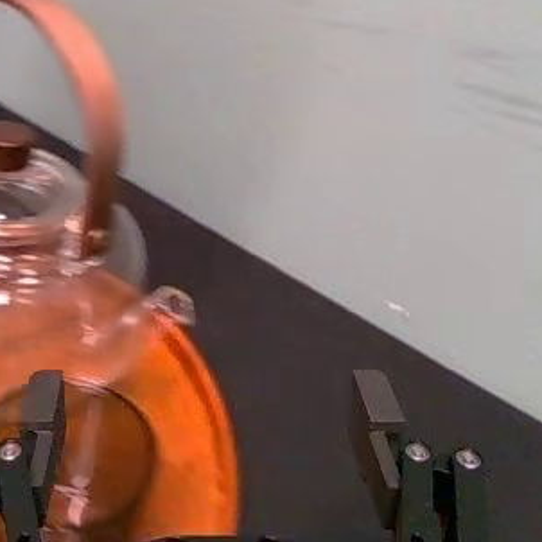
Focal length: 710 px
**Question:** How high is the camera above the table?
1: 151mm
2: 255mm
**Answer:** 2

